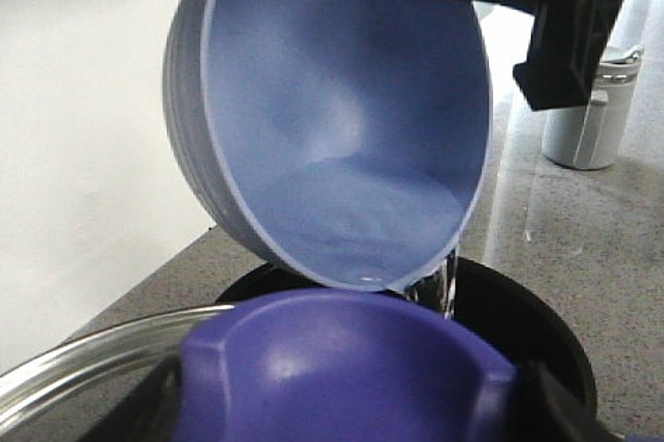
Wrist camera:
In the plane at right angles to the fingers, the tool must move to align with the light blue bowl near column 327, row 97 by 9 mm to the left and 13 mm up.
Moving straight along its axis, the tool tip reaches the level of the light blue bowl near column 327, row 97 after 210 mm.
